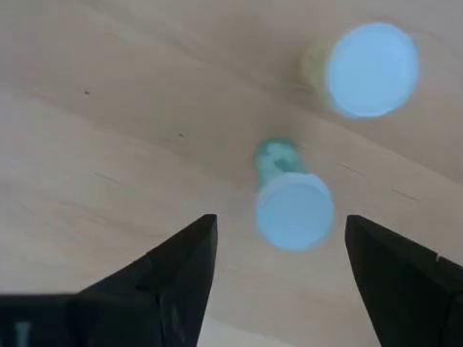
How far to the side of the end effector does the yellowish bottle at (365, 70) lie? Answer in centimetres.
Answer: Right: 1.8cm.
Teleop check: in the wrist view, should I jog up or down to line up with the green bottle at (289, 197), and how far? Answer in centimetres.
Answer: Up: 1.3cm.
